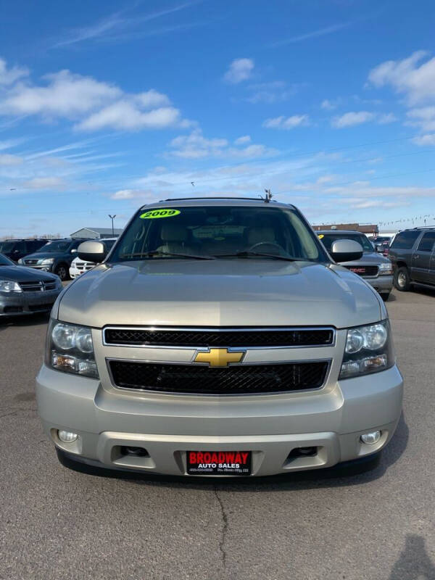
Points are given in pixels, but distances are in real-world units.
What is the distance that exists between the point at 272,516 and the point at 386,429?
80 centimetres

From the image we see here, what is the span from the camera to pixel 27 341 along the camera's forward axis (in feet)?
24.6

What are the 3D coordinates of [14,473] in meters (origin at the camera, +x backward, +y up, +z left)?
(-3.11, -1.20, 1.32)

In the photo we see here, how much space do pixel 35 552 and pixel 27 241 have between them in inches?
933

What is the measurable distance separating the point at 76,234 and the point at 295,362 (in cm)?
8122

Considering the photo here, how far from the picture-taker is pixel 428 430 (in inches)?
149

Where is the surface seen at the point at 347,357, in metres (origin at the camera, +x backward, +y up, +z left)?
(-2.50, -0.35, -0.68)

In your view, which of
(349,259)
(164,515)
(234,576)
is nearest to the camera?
(234,576)

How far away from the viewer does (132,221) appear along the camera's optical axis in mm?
4359

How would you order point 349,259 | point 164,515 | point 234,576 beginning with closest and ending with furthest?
point 234,576
point 164,515
point 349,259

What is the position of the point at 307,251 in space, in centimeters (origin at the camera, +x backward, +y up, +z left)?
(-393, 31, -75)

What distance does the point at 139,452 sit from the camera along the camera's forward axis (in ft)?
8.02

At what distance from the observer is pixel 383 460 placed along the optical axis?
3.25 metres

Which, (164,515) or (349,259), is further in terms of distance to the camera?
(349,259)

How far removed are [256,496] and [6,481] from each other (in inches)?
61.8

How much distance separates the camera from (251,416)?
2.31m

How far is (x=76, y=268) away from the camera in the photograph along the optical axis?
17859 mm

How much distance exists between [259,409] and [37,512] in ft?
4.70

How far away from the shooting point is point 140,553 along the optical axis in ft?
7.72

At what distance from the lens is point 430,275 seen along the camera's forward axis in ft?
40.2

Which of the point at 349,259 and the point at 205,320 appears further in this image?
the point at 349,259

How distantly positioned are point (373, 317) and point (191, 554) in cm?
154
